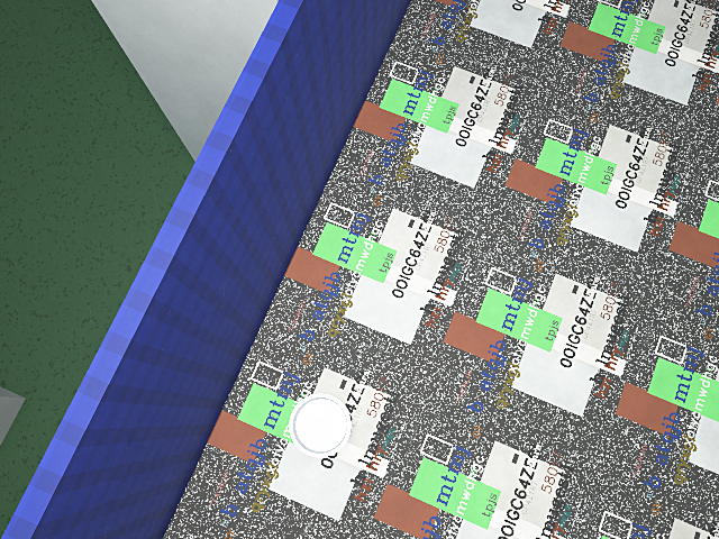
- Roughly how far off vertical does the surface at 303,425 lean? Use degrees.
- Roughly 90°.
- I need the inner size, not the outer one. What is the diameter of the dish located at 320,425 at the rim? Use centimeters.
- Roughly 7.4cm.
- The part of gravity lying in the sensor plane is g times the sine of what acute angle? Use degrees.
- Roughly 13°.
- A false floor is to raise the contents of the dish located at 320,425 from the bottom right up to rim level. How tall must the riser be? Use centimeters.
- Roughly 2.5cm.
